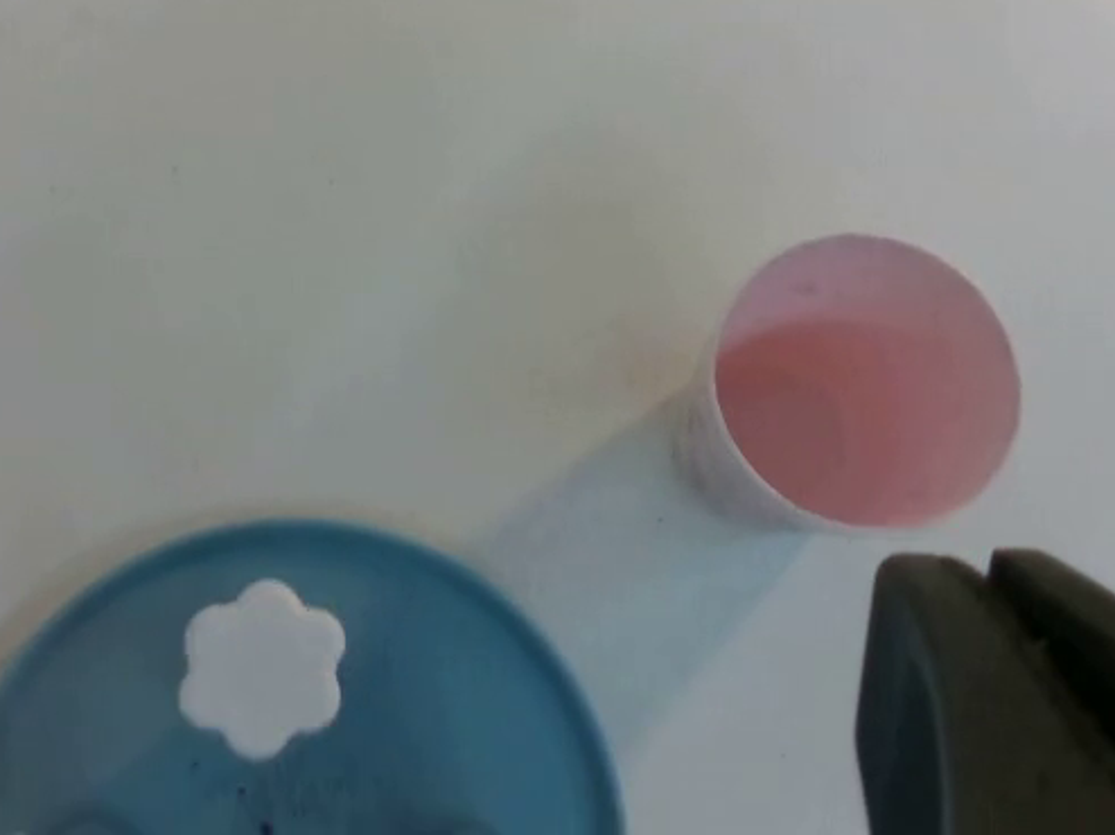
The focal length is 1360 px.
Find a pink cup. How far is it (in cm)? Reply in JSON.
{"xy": [865, 387], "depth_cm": 41.0}
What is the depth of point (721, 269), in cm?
44.3
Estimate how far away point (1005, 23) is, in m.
0.471
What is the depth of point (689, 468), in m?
0.413
